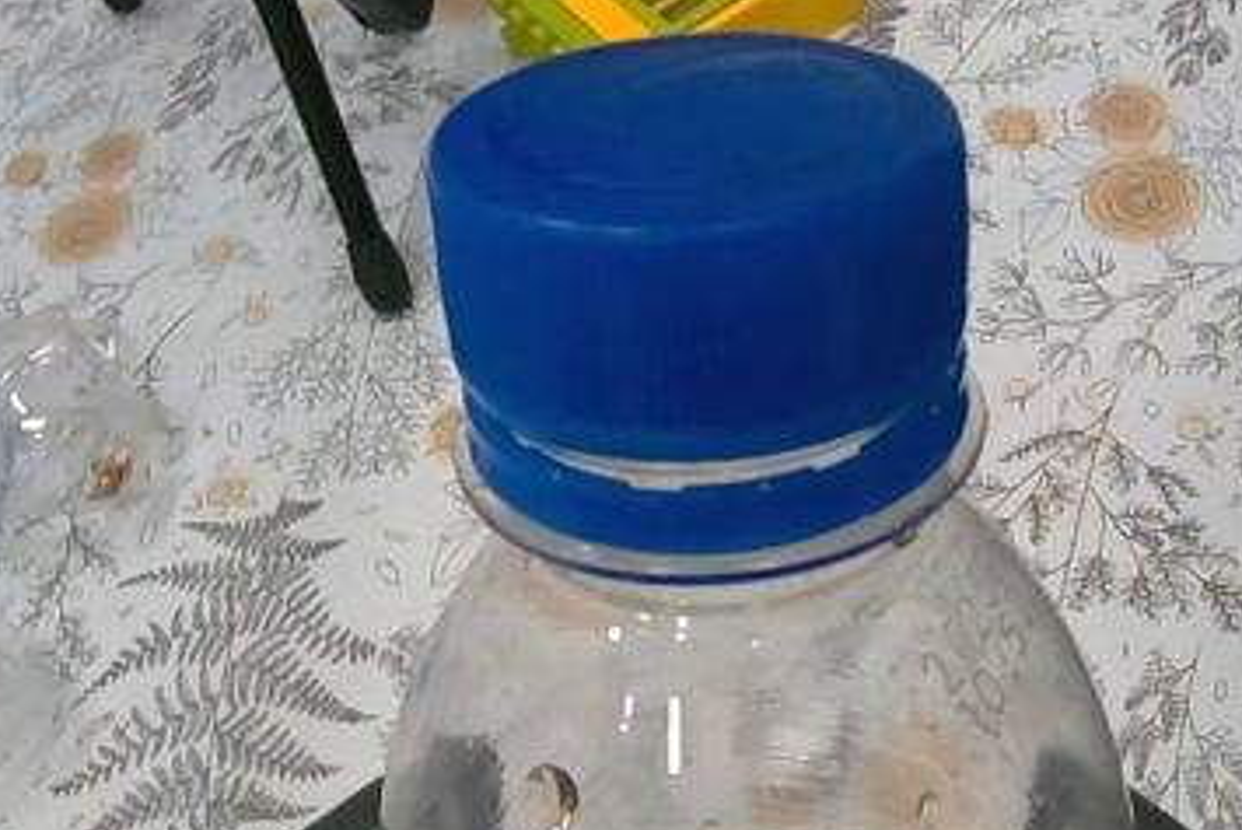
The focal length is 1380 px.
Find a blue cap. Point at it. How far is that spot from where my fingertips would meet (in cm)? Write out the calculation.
Where the fingertips would meet: pixel (767, 778), depth ≈ 14.9 cm
Blue cap: pixel (704, 239), depth ≈ 6.4 cm
Forward = object depth - fingertip depth = 6.4 - 14.9 = -8.5 cm
Right of the fingertips ≈ -0.2 cm
Down from the fingertips ≈ -3.5 cm
Total distance = √(forward² + right² + down²) = √((-8.5)² + (-0.2)² + (-3.5)²) = 9.2 cm
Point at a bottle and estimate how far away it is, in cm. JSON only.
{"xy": [19, 422], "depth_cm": 44.9}
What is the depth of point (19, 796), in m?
0.413
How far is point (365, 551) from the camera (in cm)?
43.7
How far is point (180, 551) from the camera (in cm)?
44.9
